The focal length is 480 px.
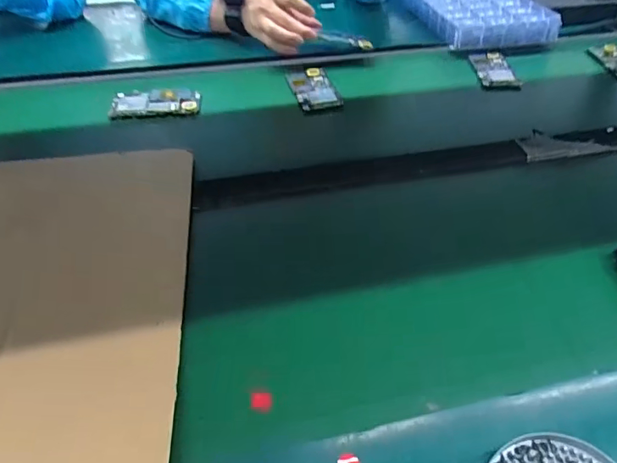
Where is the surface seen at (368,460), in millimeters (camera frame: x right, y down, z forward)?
(44, 165, 347)

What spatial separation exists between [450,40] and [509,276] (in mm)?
517

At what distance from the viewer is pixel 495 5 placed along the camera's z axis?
0.904 meters

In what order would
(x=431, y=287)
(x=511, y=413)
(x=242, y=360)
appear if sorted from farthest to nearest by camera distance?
(x=431, y=287)
(x=242, y=360)
(x=511, y=413)

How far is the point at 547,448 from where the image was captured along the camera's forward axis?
33.5 centimetres

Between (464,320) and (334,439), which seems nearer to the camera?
(334,439)

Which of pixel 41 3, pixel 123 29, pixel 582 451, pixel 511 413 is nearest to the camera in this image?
pixel 582 451

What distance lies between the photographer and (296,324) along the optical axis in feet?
1.465

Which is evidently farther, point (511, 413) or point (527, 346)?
point (527, 346)

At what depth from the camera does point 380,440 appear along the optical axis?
0.356 meters

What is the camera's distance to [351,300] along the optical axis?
0.475 metres

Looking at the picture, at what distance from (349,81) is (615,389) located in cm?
67.3

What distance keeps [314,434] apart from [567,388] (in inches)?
8.17

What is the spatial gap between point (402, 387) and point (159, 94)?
55.6cm

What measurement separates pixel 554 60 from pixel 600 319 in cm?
61.7

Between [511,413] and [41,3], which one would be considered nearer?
[511,413]

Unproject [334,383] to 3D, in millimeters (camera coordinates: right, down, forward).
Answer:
(22, 126, 399)

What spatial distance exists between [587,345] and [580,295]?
0.055 meters

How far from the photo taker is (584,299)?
0.452 m

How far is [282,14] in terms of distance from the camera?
755 mm

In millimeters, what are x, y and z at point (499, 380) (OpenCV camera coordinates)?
(168, 131, 411)

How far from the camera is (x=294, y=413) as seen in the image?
382mm

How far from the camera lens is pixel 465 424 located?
14.24 inches
